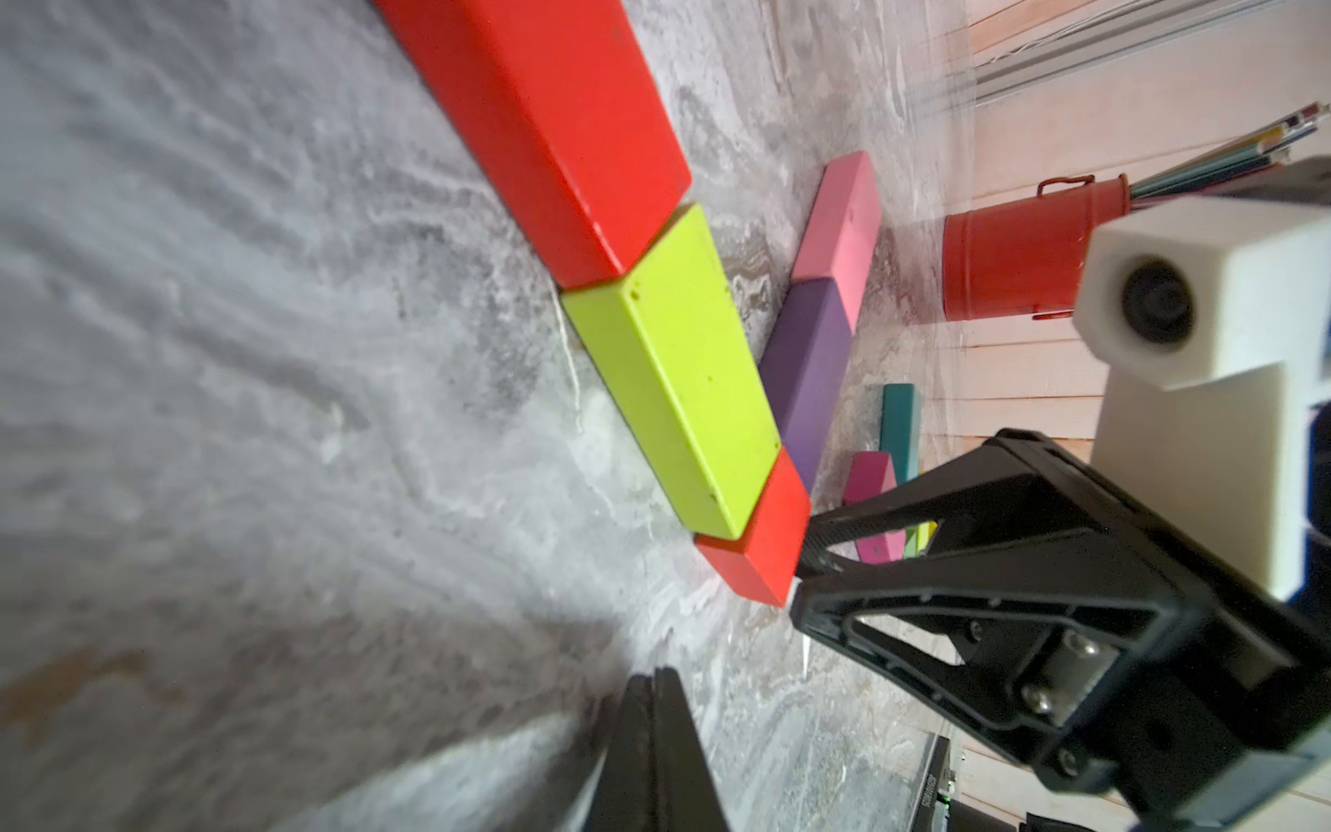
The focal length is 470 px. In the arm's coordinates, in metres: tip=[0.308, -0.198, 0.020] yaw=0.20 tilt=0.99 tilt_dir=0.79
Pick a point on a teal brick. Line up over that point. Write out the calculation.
Teal brick: at (900, 425)
Where the gripper would land: (633, 680)
Gap right in the image ≈ 0.201 m
Gap up in the image ≈ 0.053 m
Image right, in the arm's axes = (cos(yaw), sin(yaw)) = (cos(0.20), sin(0.20)) = (0.980, 0.199)
Image up, in the arm's axes = (-sin(yaw), cos(yaw)) = (-0.199, 0.980)
Move = gap right · image right + gap up · image up = 0.201 · (0.980, 0.199) + 0.053 · (-0.199, 0.980) = (0.186, 0.092) m
New position = tip + move = (0.308, -0.198) + (0.186, 0.092) = (0.494, -0.106) m
Length of the move = √(0.186² + 0.092²) = 0.208 m
Already lined up (within 0.02 m)? 0.208 ≥ 0.02, so no
